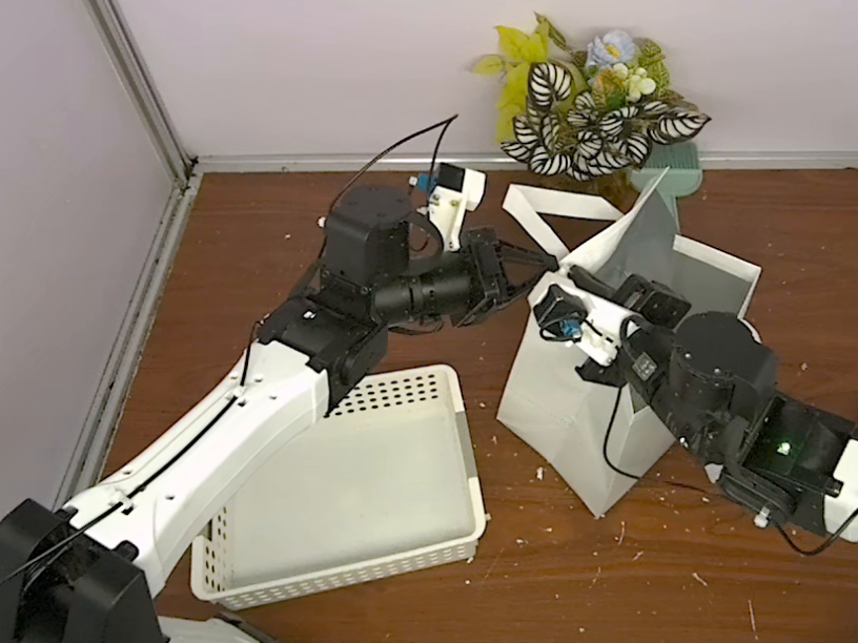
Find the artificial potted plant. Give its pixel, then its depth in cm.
(595, 111), 94.7 cm
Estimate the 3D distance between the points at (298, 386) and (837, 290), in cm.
82.4
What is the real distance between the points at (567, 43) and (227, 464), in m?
0.771
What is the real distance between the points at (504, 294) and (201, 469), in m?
0.291
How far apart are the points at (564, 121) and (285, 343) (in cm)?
49.6
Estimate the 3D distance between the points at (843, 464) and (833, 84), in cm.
77.0
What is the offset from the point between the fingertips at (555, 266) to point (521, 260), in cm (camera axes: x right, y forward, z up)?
-3.4, -1.4, 0.7
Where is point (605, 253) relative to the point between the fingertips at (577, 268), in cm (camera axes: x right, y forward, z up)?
3.3, 5.2, 1.2
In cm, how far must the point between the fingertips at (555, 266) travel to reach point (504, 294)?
7.8
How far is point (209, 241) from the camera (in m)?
1.160
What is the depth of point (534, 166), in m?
0.936
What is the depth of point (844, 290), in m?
1.080
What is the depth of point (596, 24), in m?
1.077
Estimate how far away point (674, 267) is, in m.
0.847
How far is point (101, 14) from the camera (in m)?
1.017
